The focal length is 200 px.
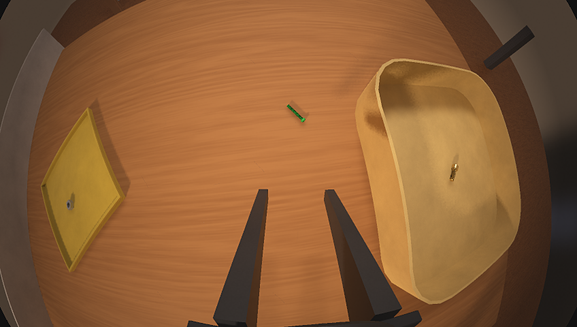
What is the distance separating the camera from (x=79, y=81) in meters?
0.249

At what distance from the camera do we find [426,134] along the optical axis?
0.259 m

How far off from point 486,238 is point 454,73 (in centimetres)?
31.2

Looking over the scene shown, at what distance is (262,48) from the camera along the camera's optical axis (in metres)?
0.273

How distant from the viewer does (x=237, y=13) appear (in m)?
0.290

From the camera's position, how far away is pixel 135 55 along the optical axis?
0.264 meters

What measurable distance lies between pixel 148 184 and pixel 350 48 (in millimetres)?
371

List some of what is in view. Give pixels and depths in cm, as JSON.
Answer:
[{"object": "bin", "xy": [426, 148], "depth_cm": 25.4}, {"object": "nut", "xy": [69, 204], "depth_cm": 19.2}, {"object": "tray", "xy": [81, 189], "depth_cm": 20.7}, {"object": "bolt", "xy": [296, 113], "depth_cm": 24.9}]

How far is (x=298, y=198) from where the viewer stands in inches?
9.16

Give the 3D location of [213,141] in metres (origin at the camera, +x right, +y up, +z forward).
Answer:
(-0.094, 0.028, 0.240)

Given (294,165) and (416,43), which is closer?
(294,165)

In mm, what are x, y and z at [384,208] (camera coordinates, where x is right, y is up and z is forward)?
(111, -52, 211)

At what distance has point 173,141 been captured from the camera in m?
0.237

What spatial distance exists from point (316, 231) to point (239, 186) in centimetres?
10.5

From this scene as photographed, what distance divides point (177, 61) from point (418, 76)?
15.15 inches

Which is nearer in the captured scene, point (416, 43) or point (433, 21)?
point (416, 43)

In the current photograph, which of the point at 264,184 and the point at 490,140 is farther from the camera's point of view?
the point at 490,140

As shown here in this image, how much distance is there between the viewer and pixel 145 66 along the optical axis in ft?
0.850
